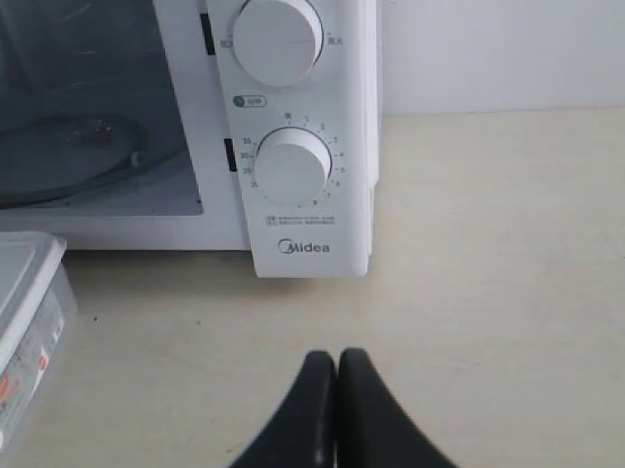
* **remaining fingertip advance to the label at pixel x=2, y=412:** 6.9 in
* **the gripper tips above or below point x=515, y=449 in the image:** above
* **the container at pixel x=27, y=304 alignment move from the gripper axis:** left by 7.0 in, then down by 3.0 in
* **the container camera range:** 12.8 in
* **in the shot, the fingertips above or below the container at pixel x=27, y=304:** below
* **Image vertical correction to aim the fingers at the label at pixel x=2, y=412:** down
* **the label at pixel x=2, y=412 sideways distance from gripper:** left by 7.7 in
